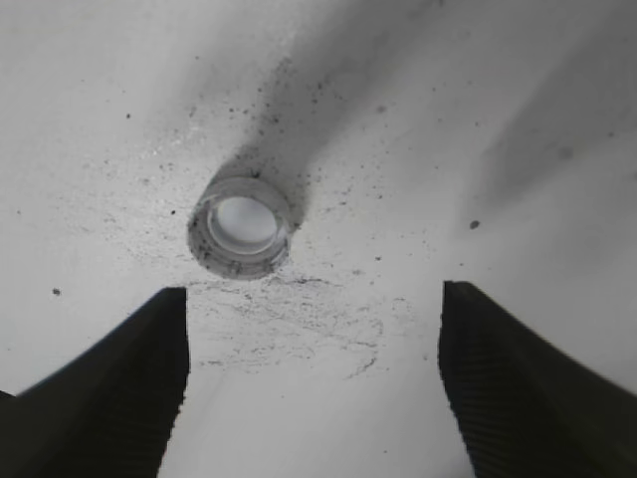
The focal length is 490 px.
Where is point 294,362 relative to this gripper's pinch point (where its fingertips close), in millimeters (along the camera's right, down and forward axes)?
(-9, 26, 56)

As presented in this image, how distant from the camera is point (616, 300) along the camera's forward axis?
0.493 feet

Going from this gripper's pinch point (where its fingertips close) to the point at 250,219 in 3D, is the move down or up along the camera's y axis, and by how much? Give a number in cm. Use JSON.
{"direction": "up", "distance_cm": 2.6}

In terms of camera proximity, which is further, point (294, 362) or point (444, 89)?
point (294, 362)

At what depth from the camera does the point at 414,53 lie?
117 millimetres

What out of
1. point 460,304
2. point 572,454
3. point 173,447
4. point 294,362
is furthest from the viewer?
point 173,447

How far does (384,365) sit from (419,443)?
0.05 metres

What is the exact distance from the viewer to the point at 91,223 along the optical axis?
15.1 cm

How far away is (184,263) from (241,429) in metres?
0.09

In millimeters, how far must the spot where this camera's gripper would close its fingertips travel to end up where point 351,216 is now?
36

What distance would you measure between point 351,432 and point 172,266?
0.10 metres

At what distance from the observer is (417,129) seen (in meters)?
0.13

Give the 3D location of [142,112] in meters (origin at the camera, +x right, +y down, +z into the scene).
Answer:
(-0.047, -0.029, 0.130)

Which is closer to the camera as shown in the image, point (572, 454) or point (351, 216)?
point (572, 454)

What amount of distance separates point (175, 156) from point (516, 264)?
0.341 feet

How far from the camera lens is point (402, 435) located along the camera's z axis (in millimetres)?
194

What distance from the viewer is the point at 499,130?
125 millimetres

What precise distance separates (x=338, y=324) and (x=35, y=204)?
0.10 metres

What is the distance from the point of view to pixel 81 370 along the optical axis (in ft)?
0.27

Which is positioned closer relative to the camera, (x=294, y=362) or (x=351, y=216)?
(x=351, y=216)

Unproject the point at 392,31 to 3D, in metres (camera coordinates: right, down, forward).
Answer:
(0.017, -0.044, 0.115)

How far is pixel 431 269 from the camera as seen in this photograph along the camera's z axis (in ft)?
0.49

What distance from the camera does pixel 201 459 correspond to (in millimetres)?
213

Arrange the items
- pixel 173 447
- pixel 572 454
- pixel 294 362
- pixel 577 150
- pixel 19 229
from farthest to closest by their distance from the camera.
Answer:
pixel 173 447 > pixel 294 362 > pixel 19 229 > pixel 577 150 > pixel 572 454

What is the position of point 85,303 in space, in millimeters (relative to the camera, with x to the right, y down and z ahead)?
(-81, 28, 169)

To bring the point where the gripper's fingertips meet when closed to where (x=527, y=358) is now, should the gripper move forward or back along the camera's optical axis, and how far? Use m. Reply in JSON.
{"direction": "back", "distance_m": 0.037}

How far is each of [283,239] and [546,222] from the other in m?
0.08
